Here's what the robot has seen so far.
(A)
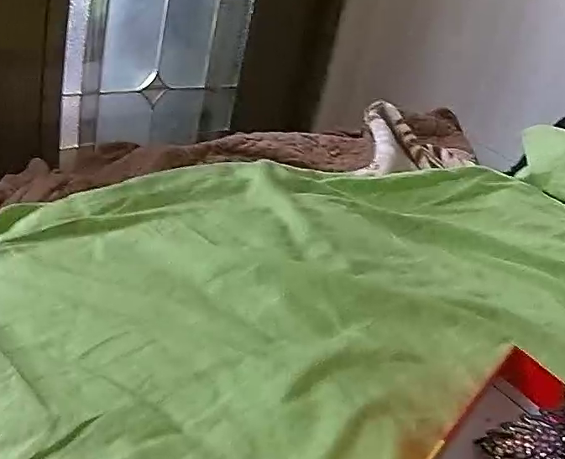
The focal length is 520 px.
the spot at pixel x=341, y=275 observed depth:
12 inches
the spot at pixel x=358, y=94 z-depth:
47 inches
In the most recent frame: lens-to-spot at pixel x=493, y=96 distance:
38 inches
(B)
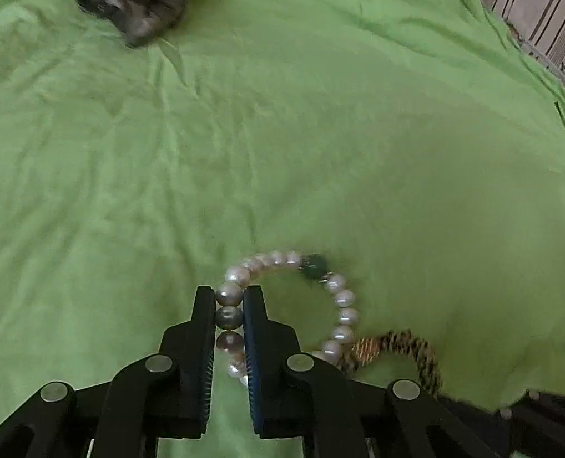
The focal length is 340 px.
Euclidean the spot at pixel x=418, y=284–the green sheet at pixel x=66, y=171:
8 inches
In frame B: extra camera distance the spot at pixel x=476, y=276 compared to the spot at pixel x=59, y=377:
3 inches
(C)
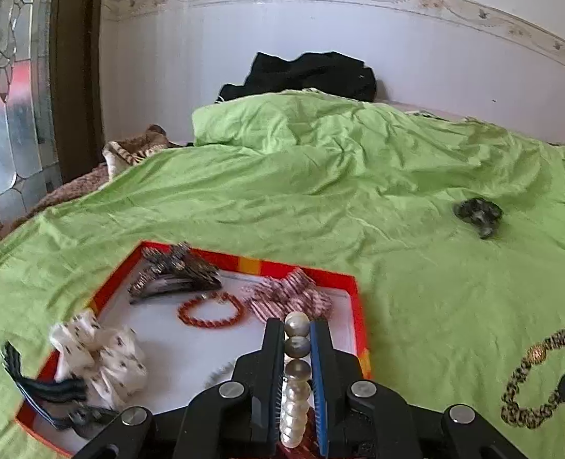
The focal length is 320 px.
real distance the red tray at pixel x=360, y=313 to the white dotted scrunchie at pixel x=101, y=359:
10 inches
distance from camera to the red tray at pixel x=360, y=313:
12 inches
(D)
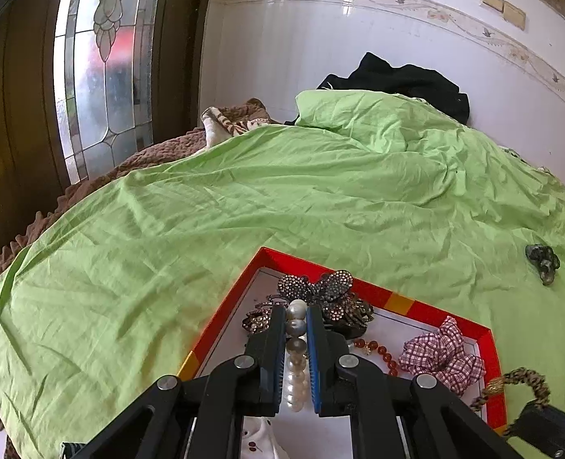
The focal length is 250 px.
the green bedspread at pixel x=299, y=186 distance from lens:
15 inches
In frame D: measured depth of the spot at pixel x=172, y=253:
9 inches
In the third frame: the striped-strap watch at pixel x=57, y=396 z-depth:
7 inches
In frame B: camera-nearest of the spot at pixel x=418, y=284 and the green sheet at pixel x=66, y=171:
the green sheet at pixel x=66, y=171
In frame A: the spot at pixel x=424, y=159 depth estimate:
24 inches
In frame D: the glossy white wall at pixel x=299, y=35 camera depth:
27 inches
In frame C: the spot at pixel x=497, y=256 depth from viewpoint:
18 inches
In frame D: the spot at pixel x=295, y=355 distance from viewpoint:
4 inches
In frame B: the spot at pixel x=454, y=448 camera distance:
2 inches
